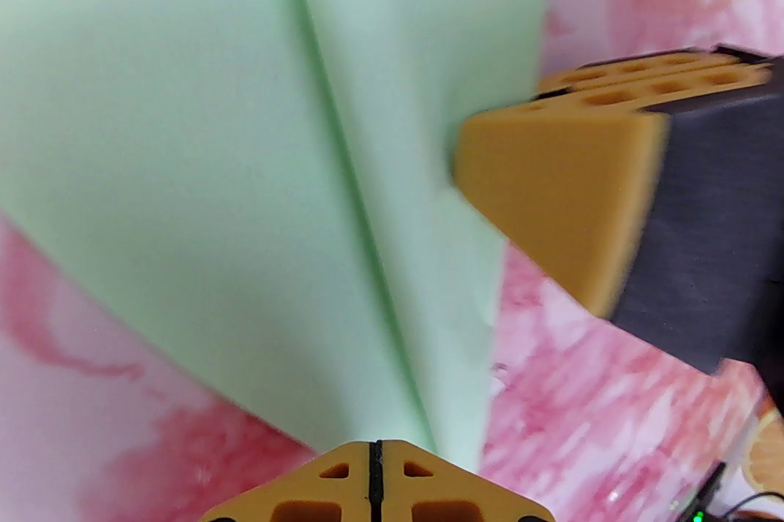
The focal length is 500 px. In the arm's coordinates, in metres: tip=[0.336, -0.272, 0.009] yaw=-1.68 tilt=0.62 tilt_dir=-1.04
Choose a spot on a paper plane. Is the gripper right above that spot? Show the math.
Paper plane: at (210, 131)
Going straight down, the gripper lands at: (334, 433)
Offset right in the image: about -0.023 m
Offset up in the image: about 0.061 m
Image right, in the arm's axes = (cos(yaw), sin(yaw)) = (cos(-1.68), sin(-1.68)) = (-0.109, -0.994)
Image up, in the arm's axes = (-sin(yaw), cos(yaw)) = (0.994, -0.109)
Move = offset right * image right + offset up * image up = -0.023 * (-0.109, -0.994) + 0.061 * (0.994, -0.109) = (0.063, 0.016) m
New position = tip + move = (0.336, -0.272) + (0.063, 0.016) = (0.399, -0.256) m
Length of the move = sqrt(0.063^2 + 0.016^2) = 0.065 m
Lined up (within 0.02 m)? 0.065 >= 0.02, so no
